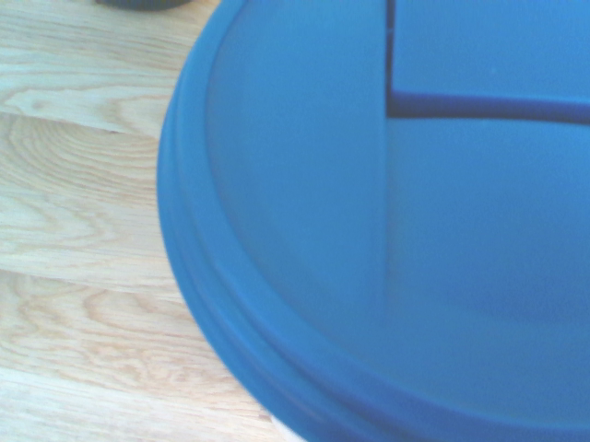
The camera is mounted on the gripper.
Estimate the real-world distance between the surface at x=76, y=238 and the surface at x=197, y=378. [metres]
roughly 0.110m

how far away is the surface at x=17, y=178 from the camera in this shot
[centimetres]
The depth is 34.1cm.

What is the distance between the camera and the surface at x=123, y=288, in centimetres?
It's about 31.4cm away.

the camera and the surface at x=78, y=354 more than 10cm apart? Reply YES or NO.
YES

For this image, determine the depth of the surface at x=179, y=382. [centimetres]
29.2cm.

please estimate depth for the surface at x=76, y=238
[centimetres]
I'd say 32.6cm.

